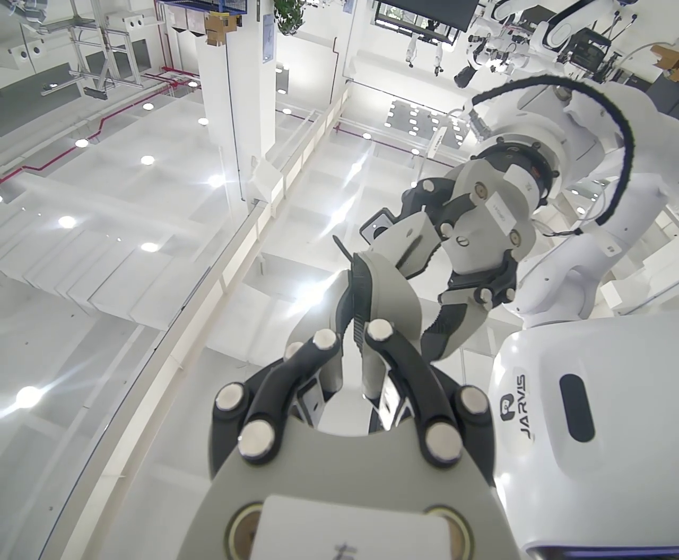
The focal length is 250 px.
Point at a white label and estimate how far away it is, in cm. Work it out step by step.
Position in the image: (496, 204)
Opposite edges: (490, 196), (511, 229)
Apparent size = √((511 − 490)² + (229 − 196)²) = 39 px
True size ≈ 2.7 cm
Distance from the camera = focal length × true size / apparent size = 250 × 2.7 / 39 = 17.3 cm
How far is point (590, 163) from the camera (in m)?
0.223
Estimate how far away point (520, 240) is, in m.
0.174
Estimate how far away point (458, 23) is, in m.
1.085
